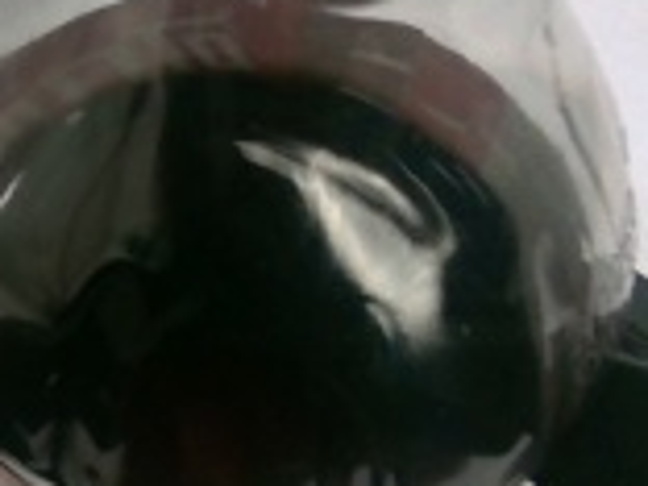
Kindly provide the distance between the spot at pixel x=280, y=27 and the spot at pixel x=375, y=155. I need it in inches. Around 0.5 inches, point to point.
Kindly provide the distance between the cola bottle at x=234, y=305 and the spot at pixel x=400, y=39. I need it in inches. Around 0.9 inches, point to point.
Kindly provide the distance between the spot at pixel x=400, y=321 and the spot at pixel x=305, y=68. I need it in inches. Around 0.8 inches, point to point.
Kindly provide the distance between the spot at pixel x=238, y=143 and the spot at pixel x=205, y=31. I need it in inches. Around 0.3 inches, point to point.
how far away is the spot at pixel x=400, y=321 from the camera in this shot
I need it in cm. Roughly 7.1 centimetres from the viewpoint.
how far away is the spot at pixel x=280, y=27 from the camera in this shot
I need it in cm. I'd estimate 6.6 centimetres.
